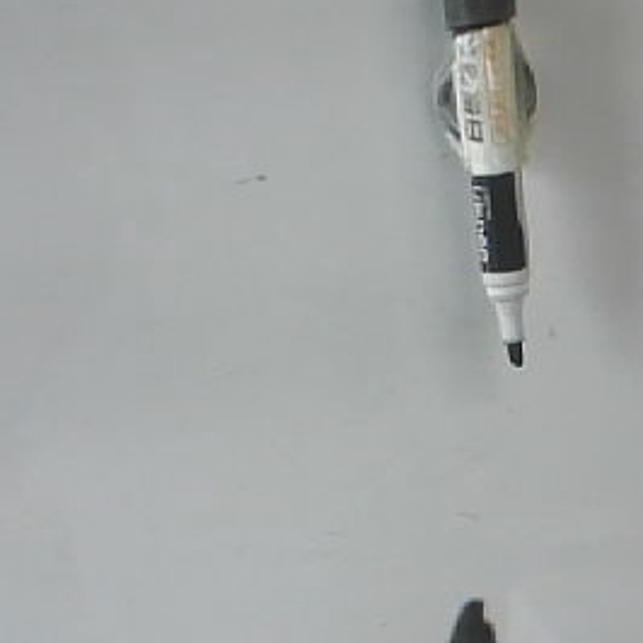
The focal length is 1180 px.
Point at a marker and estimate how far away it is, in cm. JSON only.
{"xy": [484, 8], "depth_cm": 32.0}
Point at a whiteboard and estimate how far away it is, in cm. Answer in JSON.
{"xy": [102, 419], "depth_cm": 38.7}
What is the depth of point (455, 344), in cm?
38.4
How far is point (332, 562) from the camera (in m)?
0.413
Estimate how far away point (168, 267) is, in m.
0.369
